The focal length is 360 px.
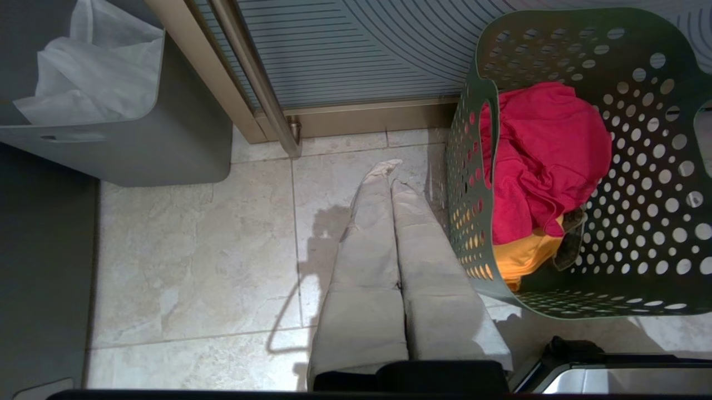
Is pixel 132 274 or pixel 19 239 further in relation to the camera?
pixel 132 274

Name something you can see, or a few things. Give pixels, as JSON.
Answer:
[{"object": "basket", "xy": [467, 195]}]

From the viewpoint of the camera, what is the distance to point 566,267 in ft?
2.141

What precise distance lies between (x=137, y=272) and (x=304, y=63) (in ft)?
1.696

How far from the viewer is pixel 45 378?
1.839ft

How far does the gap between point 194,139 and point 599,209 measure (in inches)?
26.29

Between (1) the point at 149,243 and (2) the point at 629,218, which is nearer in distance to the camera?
(2) the point at 629,218

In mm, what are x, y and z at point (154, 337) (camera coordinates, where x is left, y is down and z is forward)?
(377, 253, 670)

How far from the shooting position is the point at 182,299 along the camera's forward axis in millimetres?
688

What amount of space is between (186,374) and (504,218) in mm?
626

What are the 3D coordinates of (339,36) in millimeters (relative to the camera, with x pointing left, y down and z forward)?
(22, -222, 482)

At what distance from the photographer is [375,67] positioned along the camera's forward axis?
1.831 ft

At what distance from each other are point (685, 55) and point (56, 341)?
3.251 feet

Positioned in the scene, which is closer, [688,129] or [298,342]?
[688,129]

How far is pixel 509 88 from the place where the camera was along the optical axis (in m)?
0.623

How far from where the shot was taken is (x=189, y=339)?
0.671 meters

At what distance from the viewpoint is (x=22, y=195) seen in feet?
1.782

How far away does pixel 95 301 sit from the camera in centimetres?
68.2
